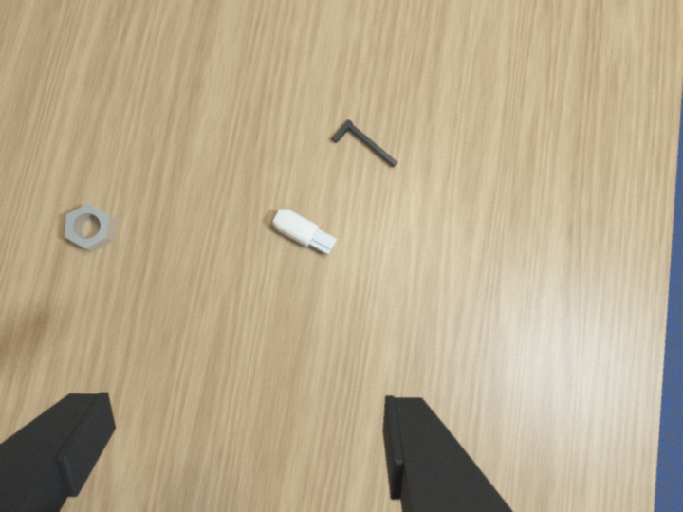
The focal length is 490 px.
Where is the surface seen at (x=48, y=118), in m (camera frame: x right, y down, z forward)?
(-0.199, -0.094, 0.333)

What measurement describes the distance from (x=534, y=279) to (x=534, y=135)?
109mm

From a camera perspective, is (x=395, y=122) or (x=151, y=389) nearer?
(x=151, y=389)

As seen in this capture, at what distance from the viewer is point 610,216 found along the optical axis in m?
0.367

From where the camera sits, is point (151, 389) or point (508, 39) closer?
point (151, 389)

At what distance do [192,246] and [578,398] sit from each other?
290 millimetres

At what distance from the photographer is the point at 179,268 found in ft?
1.079

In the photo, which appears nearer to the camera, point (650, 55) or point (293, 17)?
point (293, 17)

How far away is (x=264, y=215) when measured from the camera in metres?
0.340

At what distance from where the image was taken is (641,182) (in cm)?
37.4

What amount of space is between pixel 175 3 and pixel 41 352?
0.846 ft

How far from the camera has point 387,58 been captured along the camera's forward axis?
0.365m

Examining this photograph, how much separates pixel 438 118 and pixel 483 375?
18.9cm

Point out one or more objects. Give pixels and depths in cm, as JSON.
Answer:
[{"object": "nut", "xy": [79, 221], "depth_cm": 31.9}, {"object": "plug", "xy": [303, 230], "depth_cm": 32.8}, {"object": "hex key", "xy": [364, 139], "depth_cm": 34.9}]

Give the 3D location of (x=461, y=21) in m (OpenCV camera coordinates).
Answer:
(0.092, -0.180, 0.376)

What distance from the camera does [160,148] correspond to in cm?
33.8

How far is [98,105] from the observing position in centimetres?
33.8

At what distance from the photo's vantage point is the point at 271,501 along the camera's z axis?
1.036ft
